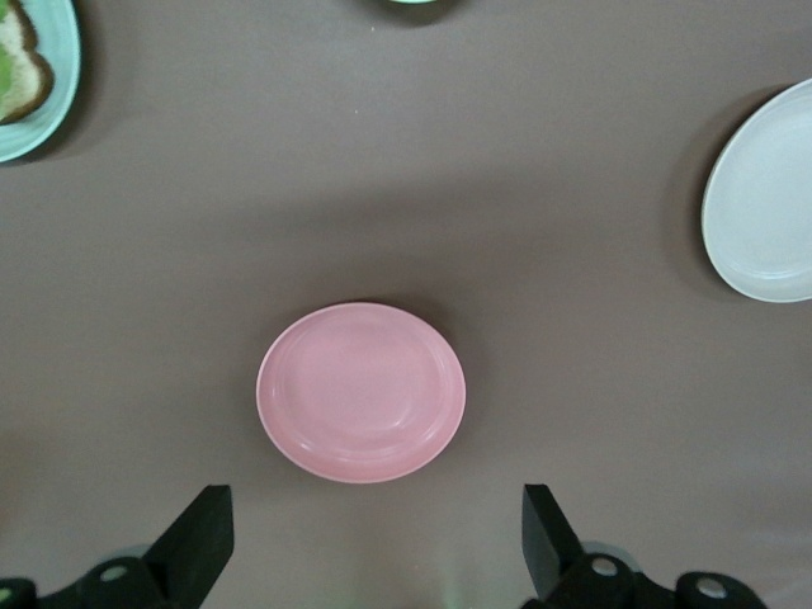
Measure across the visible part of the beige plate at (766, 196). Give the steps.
Physical span ≈ 17.3 cm
Edges: (756, 111), (756, 300)
Span in pixels = 300 − 111 = 189 px
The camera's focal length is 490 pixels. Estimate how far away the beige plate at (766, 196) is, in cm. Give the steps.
Depth = focal length × physical span / span in pixels = 490 × 17.3 / 189 = 44.9 cm
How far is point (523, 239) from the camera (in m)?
0.444
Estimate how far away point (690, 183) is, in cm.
43.4
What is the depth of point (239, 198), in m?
0.415
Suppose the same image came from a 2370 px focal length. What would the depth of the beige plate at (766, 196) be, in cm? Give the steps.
Depth = focal length × physical span / span in pixels = 2370 × 17.3 / 189 = 216.9 cm
